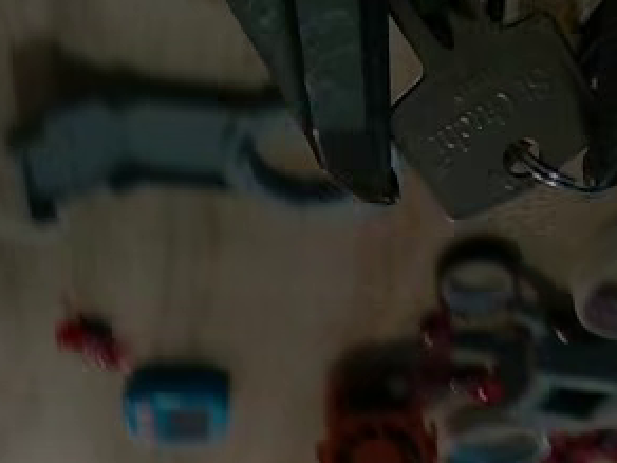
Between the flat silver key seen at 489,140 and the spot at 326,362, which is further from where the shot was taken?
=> the spot at 326,362
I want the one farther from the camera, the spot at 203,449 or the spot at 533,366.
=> the spot at 203,449
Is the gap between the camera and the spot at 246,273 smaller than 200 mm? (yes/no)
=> no
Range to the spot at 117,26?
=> 286 mm
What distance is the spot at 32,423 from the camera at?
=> 513 mm
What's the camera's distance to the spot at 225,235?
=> 375 mm
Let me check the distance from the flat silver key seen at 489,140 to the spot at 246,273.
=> 308 mm
